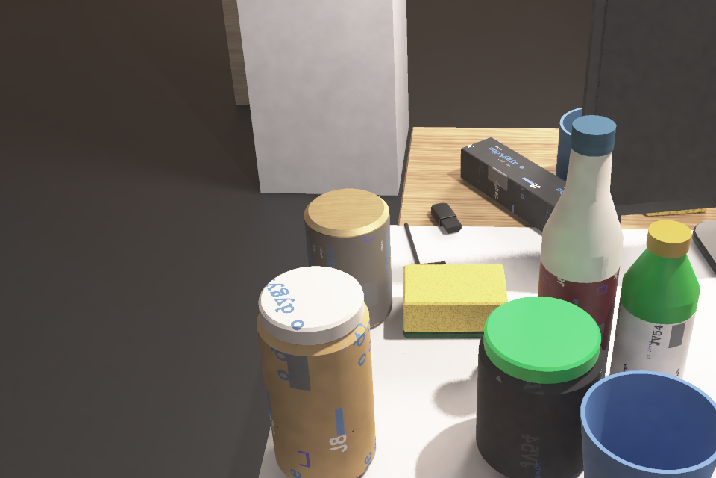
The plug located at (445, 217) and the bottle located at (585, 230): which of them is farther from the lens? The plug
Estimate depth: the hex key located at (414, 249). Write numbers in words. Ninety-four centimetres
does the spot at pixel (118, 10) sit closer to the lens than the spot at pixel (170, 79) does Nope
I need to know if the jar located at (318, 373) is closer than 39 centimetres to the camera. Nope
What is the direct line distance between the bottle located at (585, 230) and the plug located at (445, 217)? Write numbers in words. Thirty centimetres
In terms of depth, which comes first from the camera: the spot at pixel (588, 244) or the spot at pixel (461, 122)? The spot at pixel (588, 244)
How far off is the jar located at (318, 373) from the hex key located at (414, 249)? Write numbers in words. Thirty-three centimetres
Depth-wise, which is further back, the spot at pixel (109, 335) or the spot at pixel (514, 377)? The spot at pixel (109, 335)
